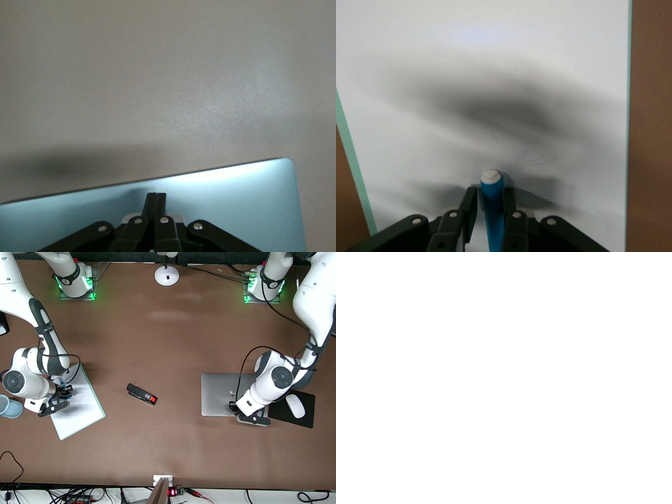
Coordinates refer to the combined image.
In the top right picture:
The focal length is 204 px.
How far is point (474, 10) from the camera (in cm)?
13.7
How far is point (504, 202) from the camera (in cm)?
13.4
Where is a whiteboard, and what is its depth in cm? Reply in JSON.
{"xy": [493, 78], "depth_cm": 14.5}
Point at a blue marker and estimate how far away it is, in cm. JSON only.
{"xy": [492, 204], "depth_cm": 15.2}
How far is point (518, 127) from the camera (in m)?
0.152
